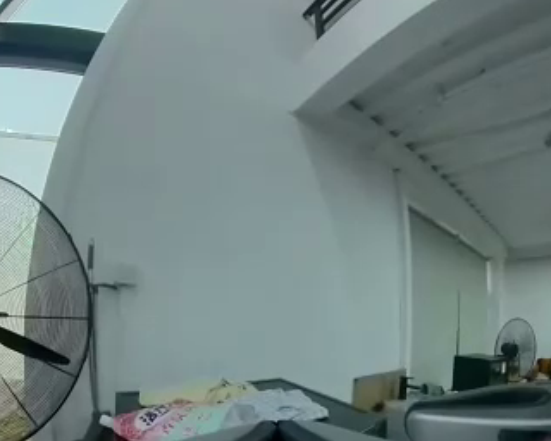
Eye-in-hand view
distance camera the machine near (498, 412) Answer: 83 mm
